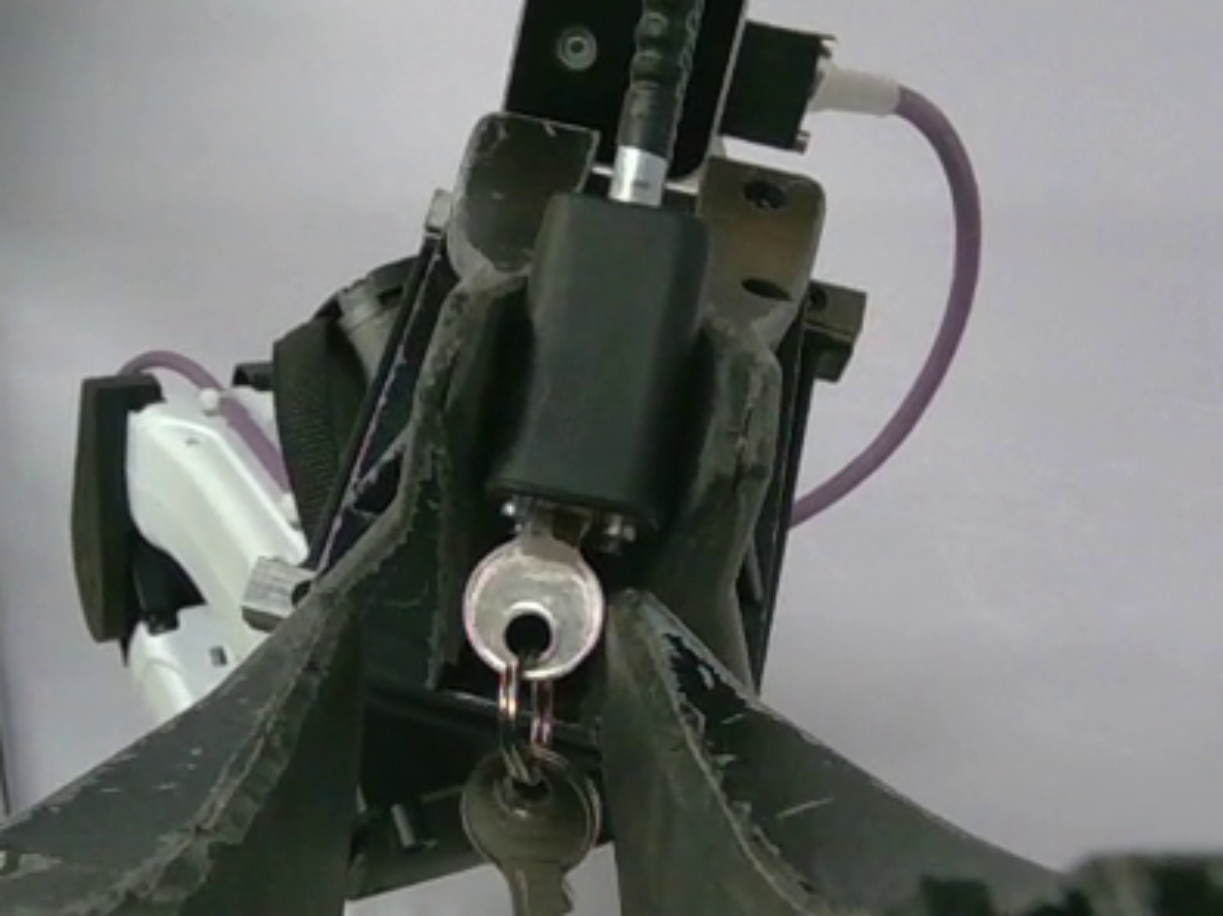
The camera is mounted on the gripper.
**I'm curious how wide the key located at (532,594) is. Measure in inches. Format: JSON**
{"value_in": 0.6}

**Tell me the distance from the camera to the key located at (532,594). Measure in inches. Format: JSON**
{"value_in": 5.2}

